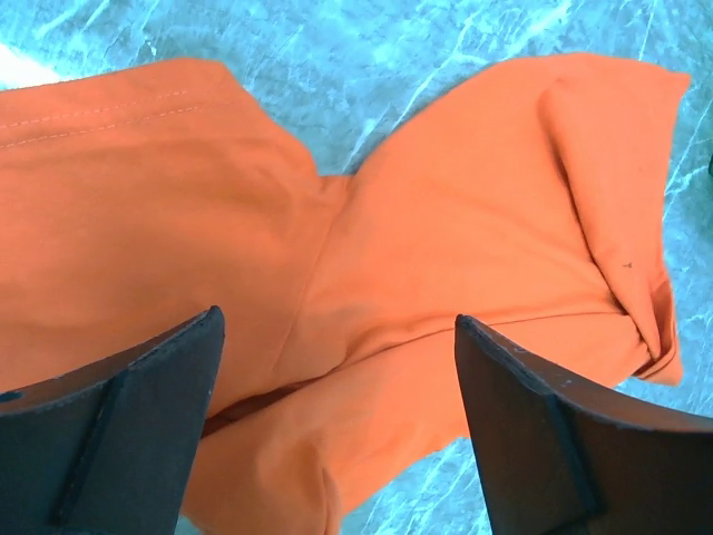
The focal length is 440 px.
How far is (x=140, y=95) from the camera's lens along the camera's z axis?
0.567 ft

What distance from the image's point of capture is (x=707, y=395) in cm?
59.8

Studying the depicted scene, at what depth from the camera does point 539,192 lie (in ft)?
1.033

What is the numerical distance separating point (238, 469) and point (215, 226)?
0.107m

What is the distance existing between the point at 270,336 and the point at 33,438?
0.494ft

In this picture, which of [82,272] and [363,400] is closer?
[82,272]

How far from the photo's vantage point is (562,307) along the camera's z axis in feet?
1.163

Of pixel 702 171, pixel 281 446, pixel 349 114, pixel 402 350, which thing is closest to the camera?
pixel 281 446

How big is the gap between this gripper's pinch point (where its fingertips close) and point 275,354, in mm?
77

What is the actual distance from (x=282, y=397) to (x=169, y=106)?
0.470 feet

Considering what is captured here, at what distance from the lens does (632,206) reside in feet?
1.218

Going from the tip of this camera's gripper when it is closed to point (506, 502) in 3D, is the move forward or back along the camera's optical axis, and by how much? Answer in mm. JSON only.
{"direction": "back", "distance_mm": 51}

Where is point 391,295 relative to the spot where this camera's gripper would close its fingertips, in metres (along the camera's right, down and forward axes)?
(0.027, -0.003, 0.107)

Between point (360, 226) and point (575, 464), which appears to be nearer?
point (575, 464)

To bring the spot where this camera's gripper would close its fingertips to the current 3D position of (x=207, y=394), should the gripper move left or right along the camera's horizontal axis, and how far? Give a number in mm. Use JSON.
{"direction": "left", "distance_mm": 40}

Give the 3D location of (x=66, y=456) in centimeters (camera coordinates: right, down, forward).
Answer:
(-4.7, 3.0, 7.0)

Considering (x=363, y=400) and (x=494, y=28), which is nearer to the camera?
(x=363, y=400)

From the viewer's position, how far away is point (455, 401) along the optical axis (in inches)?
11.29

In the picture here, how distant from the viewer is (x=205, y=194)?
193 mm

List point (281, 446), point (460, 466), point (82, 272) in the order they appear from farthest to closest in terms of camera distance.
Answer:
point (460, 466)
point (281, 446)
point (82, 272)

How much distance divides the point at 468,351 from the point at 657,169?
1.228 feet

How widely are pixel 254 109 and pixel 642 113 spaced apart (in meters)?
0.337

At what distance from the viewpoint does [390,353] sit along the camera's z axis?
26.3cm

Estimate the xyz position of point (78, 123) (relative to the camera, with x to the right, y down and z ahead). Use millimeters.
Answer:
(-105, -56, 164)

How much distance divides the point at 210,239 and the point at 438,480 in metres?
0.249

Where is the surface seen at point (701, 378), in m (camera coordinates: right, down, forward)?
(0.462, 0.144, 0.574)

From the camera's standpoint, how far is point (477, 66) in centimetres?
27.3
